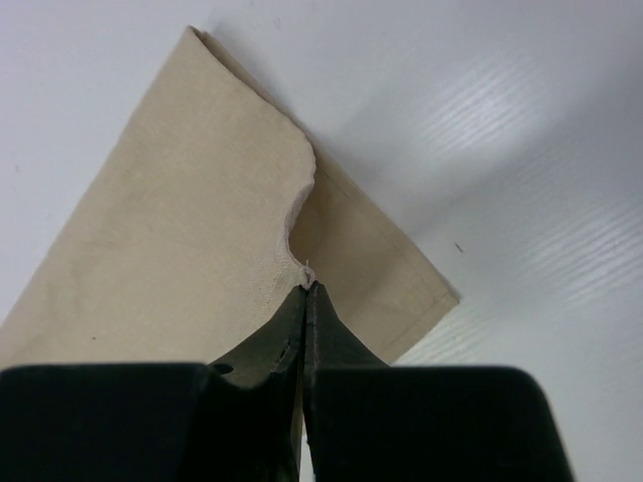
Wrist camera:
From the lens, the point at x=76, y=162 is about 12.3 in away.
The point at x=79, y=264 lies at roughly 12.9 in from the camera.
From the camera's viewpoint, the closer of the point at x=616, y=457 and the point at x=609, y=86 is the point at x=609, y=86.
